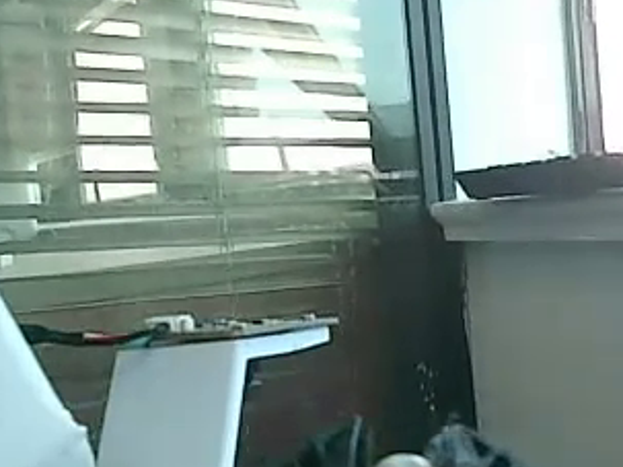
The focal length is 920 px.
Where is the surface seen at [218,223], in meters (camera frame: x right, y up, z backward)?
(-0.069, 0.007, -0.718)

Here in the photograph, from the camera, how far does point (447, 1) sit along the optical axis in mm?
785

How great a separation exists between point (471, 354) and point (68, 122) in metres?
0.354

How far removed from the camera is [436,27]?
77.6 centimetres

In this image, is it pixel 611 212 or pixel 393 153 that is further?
pixel 393 153

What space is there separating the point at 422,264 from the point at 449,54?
0.180 m

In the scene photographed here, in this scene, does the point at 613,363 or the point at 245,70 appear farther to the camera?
the point at 245,70

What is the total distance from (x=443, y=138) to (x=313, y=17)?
0.143 metres

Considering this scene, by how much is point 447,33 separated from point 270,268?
0.250m

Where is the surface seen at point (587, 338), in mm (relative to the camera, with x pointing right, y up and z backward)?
(192, -73, -628)

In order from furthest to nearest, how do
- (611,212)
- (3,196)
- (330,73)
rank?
(330,73), (3,196), (611,212)

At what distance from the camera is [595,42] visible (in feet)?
2.699

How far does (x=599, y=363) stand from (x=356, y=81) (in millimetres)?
306

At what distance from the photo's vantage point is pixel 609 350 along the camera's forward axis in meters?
0.609

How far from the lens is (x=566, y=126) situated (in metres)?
0.829

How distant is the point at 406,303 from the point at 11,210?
0.304 metres

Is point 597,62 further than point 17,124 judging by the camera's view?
Yes

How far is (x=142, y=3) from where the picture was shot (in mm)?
706

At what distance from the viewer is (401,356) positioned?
76.5cm

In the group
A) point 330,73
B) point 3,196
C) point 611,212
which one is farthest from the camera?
point 330,73

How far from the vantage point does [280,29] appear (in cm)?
74.8

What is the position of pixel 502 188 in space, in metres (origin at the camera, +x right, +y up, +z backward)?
(0.137, 0.033, -0.657)

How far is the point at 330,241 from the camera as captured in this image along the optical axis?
2.471 feet
